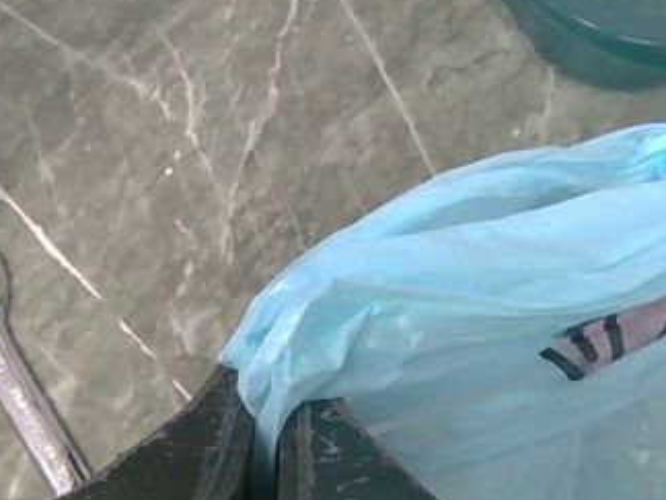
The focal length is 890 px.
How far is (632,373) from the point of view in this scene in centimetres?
17.8

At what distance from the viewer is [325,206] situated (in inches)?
17.53

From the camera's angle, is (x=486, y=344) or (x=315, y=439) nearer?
(x=315, y=439)

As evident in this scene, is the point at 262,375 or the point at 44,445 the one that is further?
the point at 44,445

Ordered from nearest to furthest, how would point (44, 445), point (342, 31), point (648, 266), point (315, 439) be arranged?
point (315, 439), point (648, 266), point (44, 445), point (342, 31)

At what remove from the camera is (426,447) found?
0.500 ft

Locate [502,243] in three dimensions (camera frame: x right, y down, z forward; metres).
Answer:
(0.025, -0.001, 0.133)

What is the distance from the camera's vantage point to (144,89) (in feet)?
1.56

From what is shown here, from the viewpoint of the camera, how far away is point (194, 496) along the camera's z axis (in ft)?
0.27

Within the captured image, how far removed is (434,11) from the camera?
0.49 m

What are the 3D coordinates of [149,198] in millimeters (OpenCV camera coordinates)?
(-94, -26, 450)

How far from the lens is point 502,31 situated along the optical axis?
1.583 ft

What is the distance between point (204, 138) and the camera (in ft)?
1.52

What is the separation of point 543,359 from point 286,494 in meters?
0.09

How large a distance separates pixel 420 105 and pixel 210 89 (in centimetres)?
11.2

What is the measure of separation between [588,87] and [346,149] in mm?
132

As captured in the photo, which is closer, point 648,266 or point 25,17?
point 648,266

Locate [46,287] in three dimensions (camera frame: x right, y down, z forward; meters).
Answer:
(-0.141, 0.018, 0.433)

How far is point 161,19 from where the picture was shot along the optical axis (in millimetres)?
492

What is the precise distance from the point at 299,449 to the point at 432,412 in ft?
0.19

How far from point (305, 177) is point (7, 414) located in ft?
0.60

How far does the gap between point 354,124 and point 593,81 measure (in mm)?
126

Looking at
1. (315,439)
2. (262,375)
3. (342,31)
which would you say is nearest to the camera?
(315,439)
